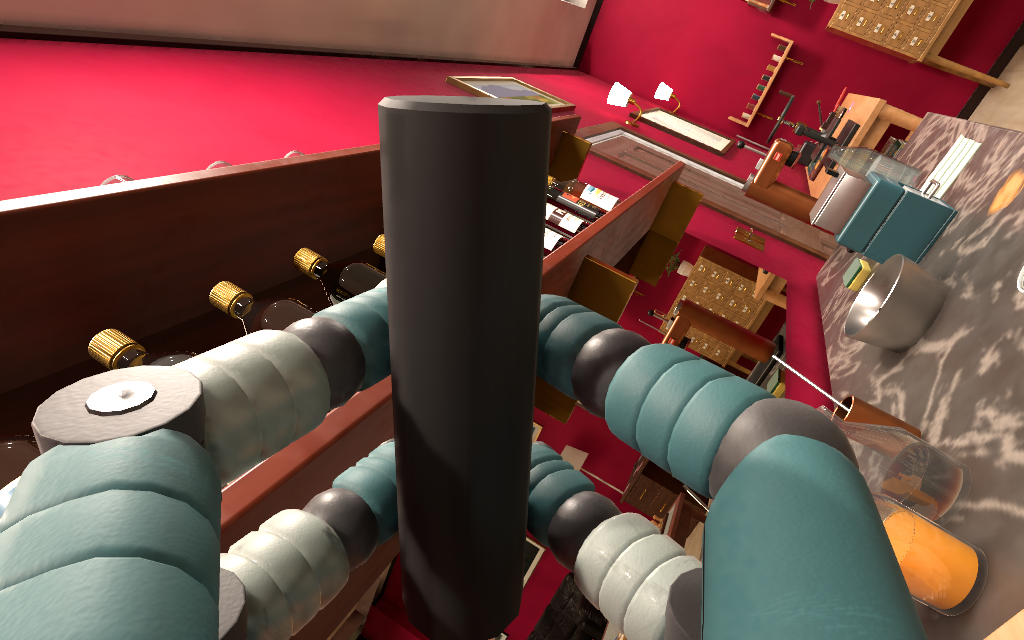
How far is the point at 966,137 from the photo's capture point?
133.7cm

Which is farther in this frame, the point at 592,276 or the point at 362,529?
the point at 592,276

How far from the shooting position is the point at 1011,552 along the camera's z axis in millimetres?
578

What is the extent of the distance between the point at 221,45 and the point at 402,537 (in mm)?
2391

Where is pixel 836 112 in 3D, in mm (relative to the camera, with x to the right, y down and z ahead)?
(2432, -1555, 4385)

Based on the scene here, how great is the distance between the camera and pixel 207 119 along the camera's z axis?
148.5 centimetres

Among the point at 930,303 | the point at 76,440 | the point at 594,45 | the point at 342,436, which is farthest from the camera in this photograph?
the point at 594,45

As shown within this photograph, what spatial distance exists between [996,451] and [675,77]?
515.2cm

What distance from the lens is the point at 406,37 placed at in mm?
3042

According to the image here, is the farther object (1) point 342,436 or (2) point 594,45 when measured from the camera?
(2) point 594,45

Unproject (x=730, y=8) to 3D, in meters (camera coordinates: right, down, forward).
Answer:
(1.812, -2.584, 4.852)

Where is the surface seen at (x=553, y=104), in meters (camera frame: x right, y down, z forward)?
(0.237, -1.229, 3.335)

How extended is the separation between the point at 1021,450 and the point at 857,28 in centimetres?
463.7

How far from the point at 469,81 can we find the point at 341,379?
3.227 metres

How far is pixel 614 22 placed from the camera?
17.200 ft

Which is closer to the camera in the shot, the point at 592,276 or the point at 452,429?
the point at 452,429

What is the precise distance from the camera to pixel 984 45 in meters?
4.297

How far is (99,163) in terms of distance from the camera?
1122 mm

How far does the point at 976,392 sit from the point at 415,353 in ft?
3.073

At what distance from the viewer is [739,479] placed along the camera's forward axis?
6.8 centimetres

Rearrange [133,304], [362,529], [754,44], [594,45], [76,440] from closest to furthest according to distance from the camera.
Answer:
[76,440] < [362,529] < [133,304] < [754,44] < [594,45]

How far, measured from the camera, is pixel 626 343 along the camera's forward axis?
0.097m

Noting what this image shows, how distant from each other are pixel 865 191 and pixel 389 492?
53.77 inches
